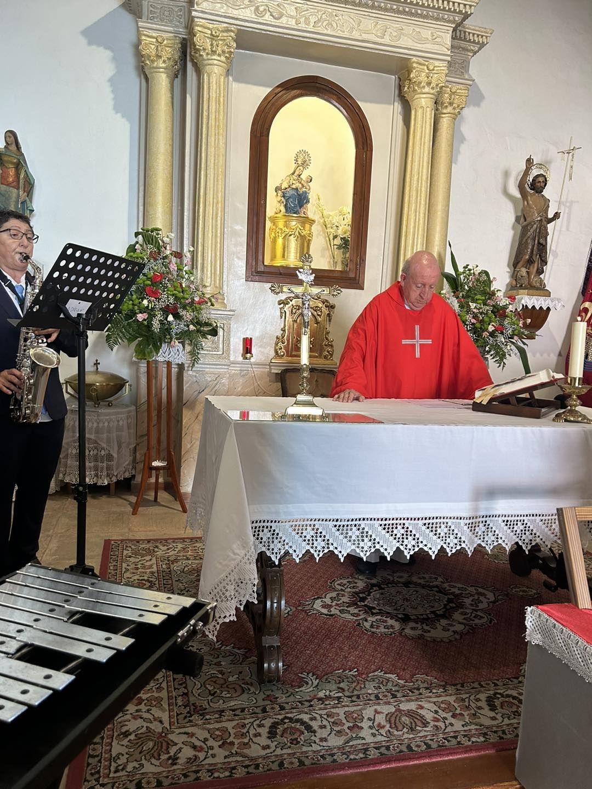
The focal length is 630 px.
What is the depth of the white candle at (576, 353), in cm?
277.3
